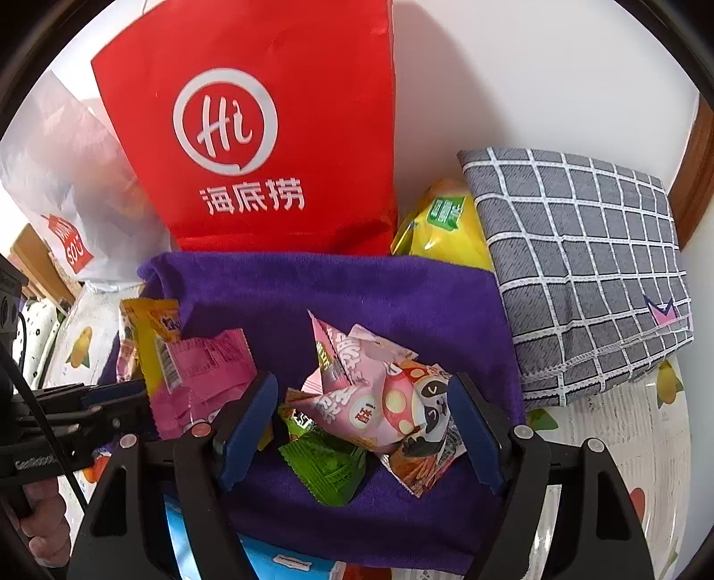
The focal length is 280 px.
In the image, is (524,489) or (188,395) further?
(188,395)

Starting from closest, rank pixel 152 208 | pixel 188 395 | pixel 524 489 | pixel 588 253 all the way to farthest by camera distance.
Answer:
pixel 524 489 < pixel 188 395 < pixel 588 253 < pixel 152 208

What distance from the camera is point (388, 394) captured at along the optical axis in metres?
0.110

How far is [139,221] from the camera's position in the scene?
21.4 centimetres

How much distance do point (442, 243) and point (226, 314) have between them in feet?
0.658

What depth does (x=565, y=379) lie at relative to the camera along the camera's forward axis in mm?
150

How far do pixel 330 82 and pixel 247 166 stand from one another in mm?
84

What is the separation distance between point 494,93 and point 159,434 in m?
0.387

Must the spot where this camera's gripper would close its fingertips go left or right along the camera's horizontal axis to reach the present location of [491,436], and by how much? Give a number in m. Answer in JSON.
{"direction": "right", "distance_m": 0.038}

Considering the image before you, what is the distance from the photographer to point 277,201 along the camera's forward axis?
19.2 cm

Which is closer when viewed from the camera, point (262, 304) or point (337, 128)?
point (337, 128)

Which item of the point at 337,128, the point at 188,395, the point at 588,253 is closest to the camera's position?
the point at 188,395

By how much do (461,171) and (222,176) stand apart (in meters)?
0.239

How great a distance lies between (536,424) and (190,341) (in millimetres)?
242

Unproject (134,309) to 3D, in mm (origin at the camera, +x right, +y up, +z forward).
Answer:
(-179, -4, 161)

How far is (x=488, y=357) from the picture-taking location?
6.71 inches

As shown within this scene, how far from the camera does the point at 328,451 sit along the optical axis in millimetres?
120

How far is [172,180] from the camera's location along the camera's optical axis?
172mm

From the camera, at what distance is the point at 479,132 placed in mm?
229

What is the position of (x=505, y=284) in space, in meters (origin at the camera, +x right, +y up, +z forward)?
(0.104, 0.014, 0.183)

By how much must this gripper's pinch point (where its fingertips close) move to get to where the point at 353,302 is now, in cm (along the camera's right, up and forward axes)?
(-0.9, 3.7, 9.8)

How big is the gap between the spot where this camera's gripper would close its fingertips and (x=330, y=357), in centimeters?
2.1

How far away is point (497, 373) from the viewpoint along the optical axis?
0.162 meters

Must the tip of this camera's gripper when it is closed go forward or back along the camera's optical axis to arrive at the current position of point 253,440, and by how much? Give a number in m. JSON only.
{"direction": "back", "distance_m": 0.049}

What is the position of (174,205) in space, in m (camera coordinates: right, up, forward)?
(-0.173, 0.090, 0.197)

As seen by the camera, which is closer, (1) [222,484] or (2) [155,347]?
(1) [222,484]

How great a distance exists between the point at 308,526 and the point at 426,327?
0.167 metres
